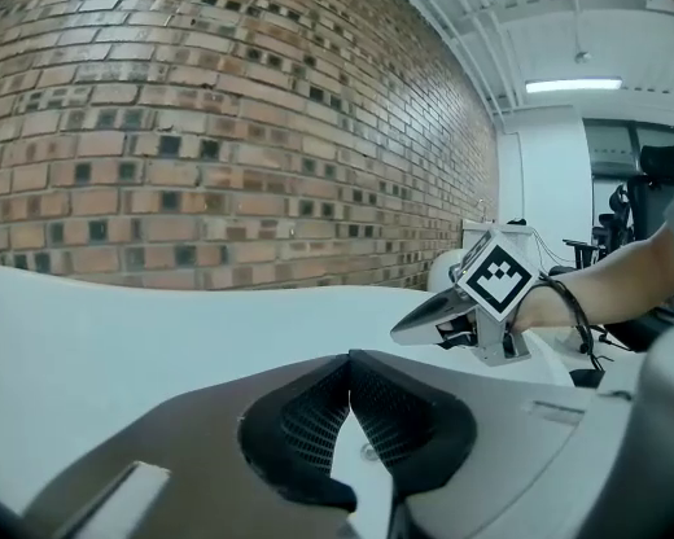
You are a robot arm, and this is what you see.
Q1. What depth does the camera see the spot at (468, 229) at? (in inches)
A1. 49.2

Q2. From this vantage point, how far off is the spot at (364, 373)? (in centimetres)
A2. 9.2

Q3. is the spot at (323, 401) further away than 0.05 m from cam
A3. yes

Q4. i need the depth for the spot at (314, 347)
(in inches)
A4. 21.0

